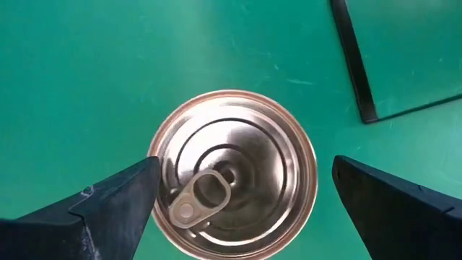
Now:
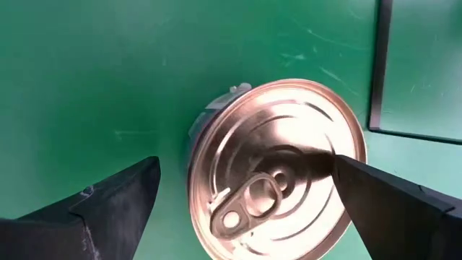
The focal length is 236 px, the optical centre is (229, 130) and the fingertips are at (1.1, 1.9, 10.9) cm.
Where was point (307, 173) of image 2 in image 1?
[251, 169]
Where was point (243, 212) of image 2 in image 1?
[195, 204]
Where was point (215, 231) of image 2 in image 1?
[174, 221]
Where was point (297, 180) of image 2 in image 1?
[249, 174]
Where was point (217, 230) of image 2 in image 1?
[175, 220]
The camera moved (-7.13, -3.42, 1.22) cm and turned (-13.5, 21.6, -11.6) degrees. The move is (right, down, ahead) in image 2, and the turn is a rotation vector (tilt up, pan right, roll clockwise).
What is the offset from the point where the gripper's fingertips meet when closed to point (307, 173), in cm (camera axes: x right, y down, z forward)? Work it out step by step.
Same point in image 1: (251, 169)
Lens distortion: small
Without the rotation = (251, 169) rotated by (13.5, -21.6, 11.6) degrees = (158, 108)
Disparity in x = 158 - 307 = -149 px
Pixels from centre = 158 - 229 = -71 px
Depth = (focal length * move right - pixels from centre * move ahead) / disparity = (236 * (-7.13) - (-71) * 1.22) / (-149) = (-1682.68 - (-86.62)) / (-149) = -1596.06 / (-149) = 10.7 cm
Right of the camera = (x - centre x) * depth / focal length = (307 - 229) * 10.7 / 236 = 3.5 cm
Down from the camera = (y - centre y) * depth / focal length = (173 - 130) * 10.7 / 236 = 1.9 cm
Offset = (right, down, depth) - fingertips = (3.5, 1.9, 10.7) - (1.1, 1.9, 10.9) = (2.4, 0.0, -0.2) cm
Would closing now pinch that exact spot? maybe
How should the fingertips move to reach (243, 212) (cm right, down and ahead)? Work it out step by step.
Same point in image 1: (195, 204)
Lens distortion: small
Without the rotation = (195, 204) rotated by (13.5, -21.6, 11.6) degrees = (87, 133)
Disparity in x = 87 - 243 = -156 px
Pixels from centre = 87 - 229 = -142 px
Depth = (focal length * move right - pixels from centre * move ahead) / disparity = (236 * (-7.13) - (-142) * 1.22) / (-156) = (-1682.68 - (-173.24)) / (-156) = -1509.44 / (-156) = 9.7 cm
Right of the camera = (x - centre x) * depth / focal length = (243 - 229) * 9.7 / 236 = 0.6 cm
Down from the camera = (y - centre y) * depth / focal length = (212 - 130) * 9.7 / 236 = 3.4 cm
Offset = (right, down, depth) - fingertips = (0.6, 3.4, 9.7) - (1.1, 1.9, 10.9) = (-0.5, 1.5, -1.2) cm
Would closing now pinch that exact spot? maybe
